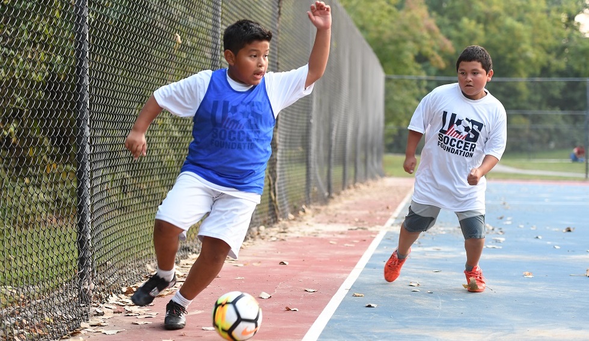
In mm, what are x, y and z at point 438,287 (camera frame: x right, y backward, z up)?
(1190, -12841, -972)

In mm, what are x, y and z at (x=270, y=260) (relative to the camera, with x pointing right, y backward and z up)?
(-249, -15893, -926)

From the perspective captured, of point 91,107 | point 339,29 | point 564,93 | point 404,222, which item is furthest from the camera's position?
point 564,93

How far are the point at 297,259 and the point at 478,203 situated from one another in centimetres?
378

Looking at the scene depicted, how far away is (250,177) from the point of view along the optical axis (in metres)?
9.72

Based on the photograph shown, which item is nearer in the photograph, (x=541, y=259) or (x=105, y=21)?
(x=105, y=21)

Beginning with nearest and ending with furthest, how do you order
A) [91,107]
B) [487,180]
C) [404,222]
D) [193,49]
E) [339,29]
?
[91,107] < [404,222] < [193,49] < [339,29] < [487,180]

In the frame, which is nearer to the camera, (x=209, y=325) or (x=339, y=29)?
(x=209, y=325)

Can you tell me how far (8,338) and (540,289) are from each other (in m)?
5.55

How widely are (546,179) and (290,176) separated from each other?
29.1 meters

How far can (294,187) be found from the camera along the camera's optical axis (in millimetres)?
25471

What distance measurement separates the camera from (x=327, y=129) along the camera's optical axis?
3130cm

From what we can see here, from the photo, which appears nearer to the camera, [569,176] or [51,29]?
[51,29]

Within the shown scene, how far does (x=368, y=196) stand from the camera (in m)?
34.7

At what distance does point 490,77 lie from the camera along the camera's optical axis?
41.8 ft

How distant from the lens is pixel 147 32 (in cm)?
1323

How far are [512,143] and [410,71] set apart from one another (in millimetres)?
9926

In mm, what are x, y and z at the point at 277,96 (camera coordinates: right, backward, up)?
(-105, -9880, 472)

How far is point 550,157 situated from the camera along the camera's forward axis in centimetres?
6901

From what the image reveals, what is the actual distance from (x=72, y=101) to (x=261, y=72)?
1.87 meters

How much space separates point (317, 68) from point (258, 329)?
1.71 metres

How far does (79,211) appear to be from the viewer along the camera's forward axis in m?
10.5

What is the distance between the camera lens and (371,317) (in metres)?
10.5
